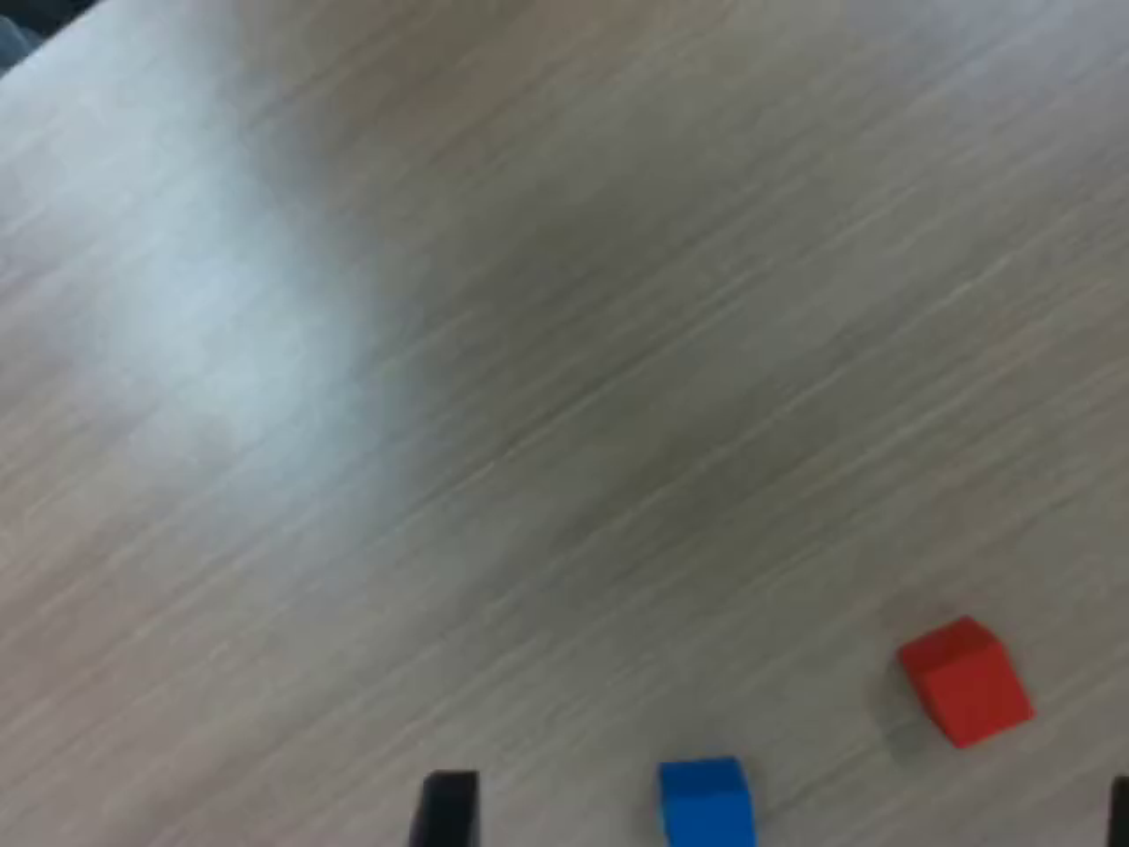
To crop the red cube at (958, 666) out of this picture while leaving the blue cube at (708, 802) in, which edge, right or left, should the crop come from?
Answer:
right
Splitting the picture with one vertical line so the red cube at (958, 666) and the blue cube at (708, 802) land on different sides, which side gets the red cube at (958, 666): right or left?
Answer:
right
